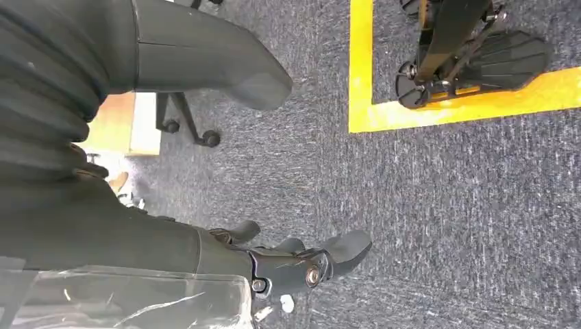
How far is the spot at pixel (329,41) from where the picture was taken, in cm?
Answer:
~78.3 cm
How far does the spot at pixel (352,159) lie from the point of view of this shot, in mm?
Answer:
~710 mm
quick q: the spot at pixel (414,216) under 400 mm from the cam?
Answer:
no
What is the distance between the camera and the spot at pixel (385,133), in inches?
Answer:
~25.7 in
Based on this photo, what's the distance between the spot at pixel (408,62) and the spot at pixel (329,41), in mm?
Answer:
~257 mm
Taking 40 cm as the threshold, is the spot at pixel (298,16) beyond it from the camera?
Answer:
yes
